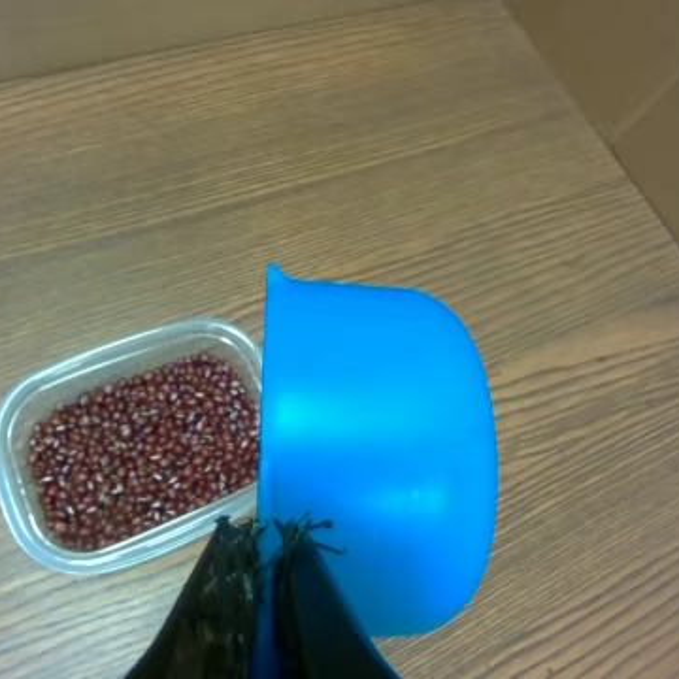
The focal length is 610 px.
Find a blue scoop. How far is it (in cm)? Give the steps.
Position in the image: (378, 404)
Opposite edges: (262, 448), (496, 457)
Apparent span = sqrt((496 - 262)^2 + (457 - 448)^2) = 234 px
Actual span: about 3.8 cm
Distance from the camera = focal length * actual span / apparent span = 610 * 3.8 / 234 = 9.9 cm
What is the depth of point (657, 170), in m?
0.548
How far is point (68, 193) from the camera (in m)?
0.469
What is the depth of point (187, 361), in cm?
38.7
